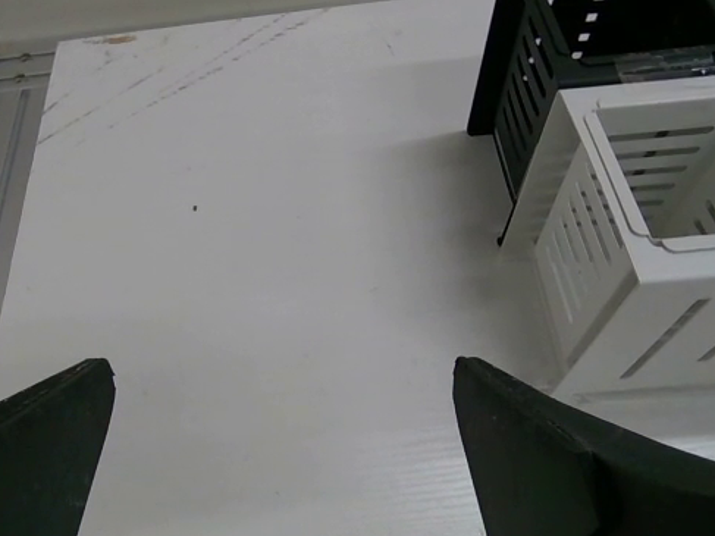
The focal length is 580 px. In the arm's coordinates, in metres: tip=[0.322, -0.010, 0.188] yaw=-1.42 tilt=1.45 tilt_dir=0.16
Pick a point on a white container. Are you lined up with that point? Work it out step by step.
White container: at (640, 218)
Where the gripper would land if it went straight down: (317, 519)
Error right in the picture ≈ 0.134 m
Error up in the picture ≈ 0.080 m
Picture right, in the arm's axes = (cos(yaw), sin(yaw)) = (cos(-1.42), sin(-1.42)) = (0.150, -0.989)
Picture up, in the arm's axes = (-sin(yaw), cos(yaw)) = (0.989, 0.150)
Move = error right × picture right + error up × picture up = 0.134 × (0.150, -0.989) + 0.080 × (0.989, 0.150) = (0.099, -0.121) m
Goal = tip + move = (0.322, -0.010) + (0.099, -0.121) = (0.421, -0.131) m
Length of the move = √(0.099² + (-0.121)²) = 0.156 m
Lined up (within 0.02 m)? 0.156 ≥ 0.02, so no
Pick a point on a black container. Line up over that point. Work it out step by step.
Black container: at (576, 12)
Where the gripper would land if it went straight down: (317, 519)
Error right in the picture ≈ 0.158 m
Error up in the picture ≈ 0.250 m
Picture right, in the arm's axes = (cos(yaw), sin(yaw)) = (cos(-1.42), sin(-1.42)) = (0.150, -0.989)
Picture up, in the arm's axes = (-sin(yaw), cos(yaw)) = (0.989, 0.150)
Move = error right × picture right + error up × picture up = 0.158 × (0.150, -0.989) + 0.250 × (0.989, 0.150) = (0.271, -0.119) m
Goal = tip + move = (0.322, -0.010) + (0.271, -0.119) = (0.593, -0.129) m
Length of the move = √(0.271² + (-0.119)²) = 0.296 m
Lined up before the move (within 0.02 m)? 0.296 ≥ 0.02, so no
